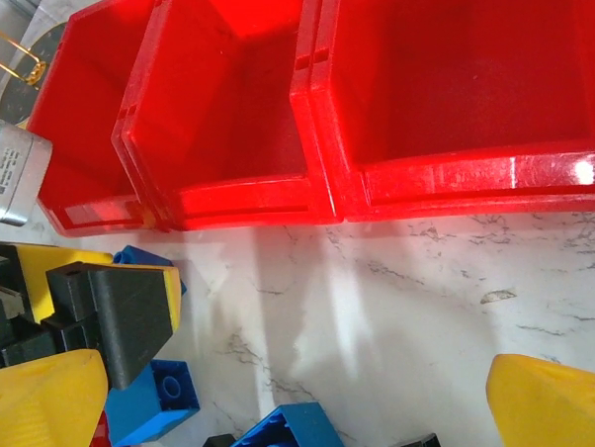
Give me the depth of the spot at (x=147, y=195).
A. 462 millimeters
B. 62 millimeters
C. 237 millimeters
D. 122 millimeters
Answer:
C
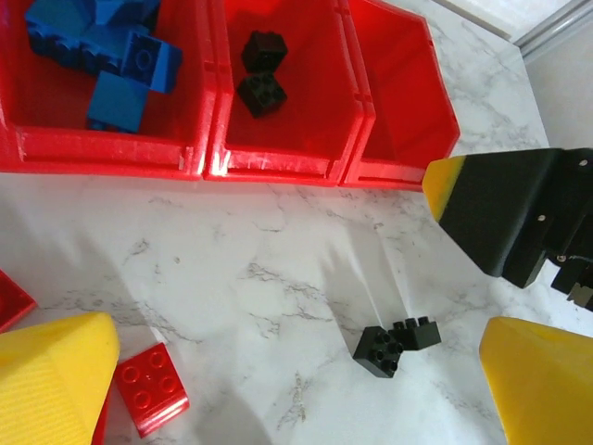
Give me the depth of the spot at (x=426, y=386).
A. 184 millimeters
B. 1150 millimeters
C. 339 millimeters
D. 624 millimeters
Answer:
C
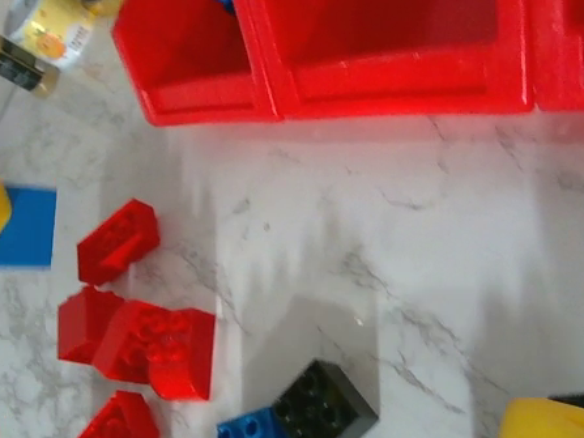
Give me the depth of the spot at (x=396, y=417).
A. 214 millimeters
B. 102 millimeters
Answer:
A
